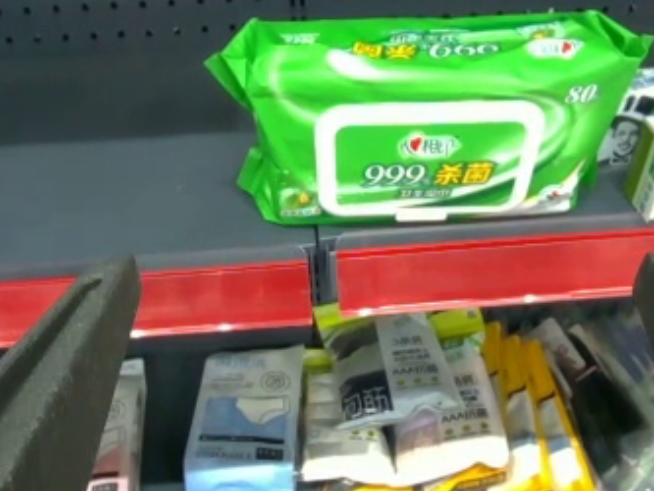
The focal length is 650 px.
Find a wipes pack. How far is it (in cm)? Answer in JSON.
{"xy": [425, 112], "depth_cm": 27.0}
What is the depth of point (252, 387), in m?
0.72
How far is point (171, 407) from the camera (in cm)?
75.2
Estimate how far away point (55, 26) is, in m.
0.53
